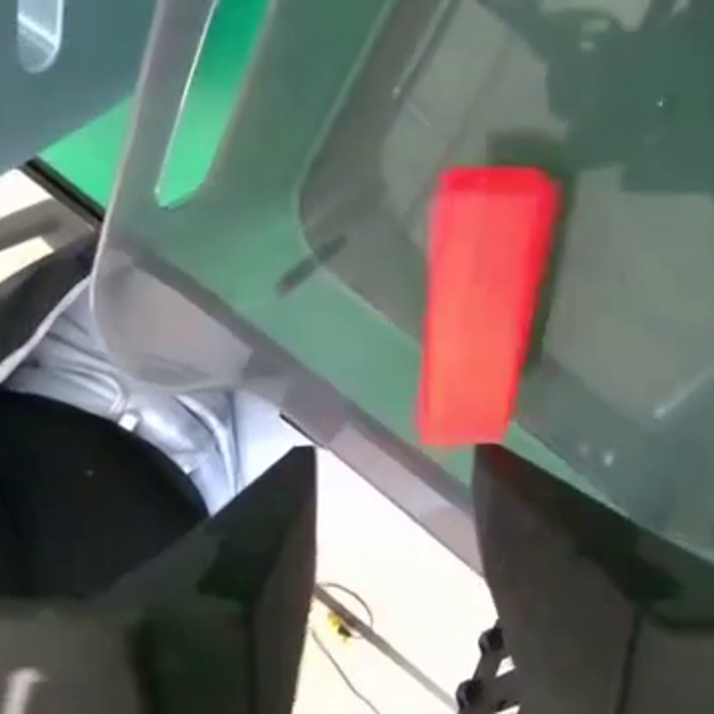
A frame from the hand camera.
* **side offset from the fingertips to the red bar at (486, 298):** 3.6 cm to the right
* **forward gap from the gripper tips along the gripper's pointing direction to the red bar at (486, 298):** 8.9 cm
